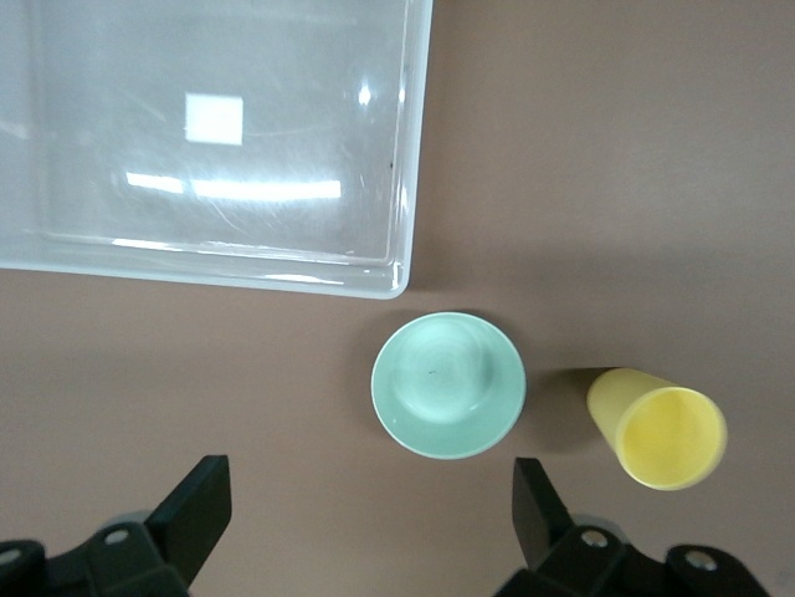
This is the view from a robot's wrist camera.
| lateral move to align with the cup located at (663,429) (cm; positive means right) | +22.9 |
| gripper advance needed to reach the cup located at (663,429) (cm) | 23.0 |
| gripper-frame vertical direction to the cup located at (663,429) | down |
